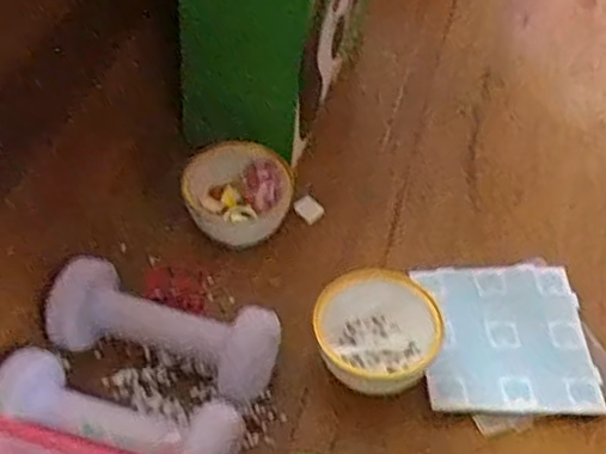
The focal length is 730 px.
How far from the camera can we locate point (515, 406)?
57.5 cm

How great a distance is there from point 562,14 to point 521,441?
662 millimetres

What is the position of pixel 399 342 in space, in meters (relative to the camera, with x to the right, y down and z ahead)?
(0.080, 0.096, 0.609)

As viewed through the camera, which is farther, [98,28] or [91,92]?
[91,92]

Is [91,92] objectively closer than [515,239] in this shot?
Yes

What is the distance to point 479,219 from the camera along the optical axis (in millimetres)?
720

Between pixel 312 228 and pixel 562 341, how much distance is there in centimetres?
24.7

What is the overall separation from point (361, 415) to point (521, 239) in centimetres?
25.1

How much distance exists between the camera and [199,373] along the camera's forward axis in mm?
596

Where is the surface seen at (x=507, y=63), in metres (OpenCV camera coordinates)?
(0.256, -0.204, 0.918)

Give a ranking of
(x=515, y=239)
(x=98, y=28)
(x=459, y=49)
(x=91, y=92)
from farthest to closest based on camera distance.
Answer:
(x=459, y=49) → (x=515, y=239) → (x=91, y=92) → (x=98, y=28)

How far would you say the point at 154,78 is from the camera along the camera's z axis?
62.5cm

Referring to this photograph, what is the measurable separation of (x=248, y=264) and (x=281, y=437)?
17.6cm

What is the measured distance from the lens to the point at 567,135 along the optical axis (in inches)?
32.20

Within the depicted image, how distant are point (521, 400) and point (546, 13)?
0.624m

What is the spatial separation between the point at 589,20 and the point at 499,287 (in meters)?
0.519

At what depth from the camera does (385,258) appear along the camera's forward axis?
2.284 feet

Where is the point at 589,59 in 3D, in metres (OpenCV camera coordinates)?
(0.363, -0.213, 0.927)

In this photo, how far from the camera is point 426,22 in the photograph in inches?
37.32

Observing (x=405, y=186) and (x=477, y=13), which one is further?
(x=477, y=13)

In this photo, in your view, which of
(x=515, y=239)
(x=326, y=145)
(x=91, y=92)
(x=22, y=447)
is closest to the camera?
(x=22, y=447)

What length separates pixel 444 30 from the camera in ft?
3.109

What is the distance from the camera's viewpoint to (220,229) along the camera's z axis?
664mm
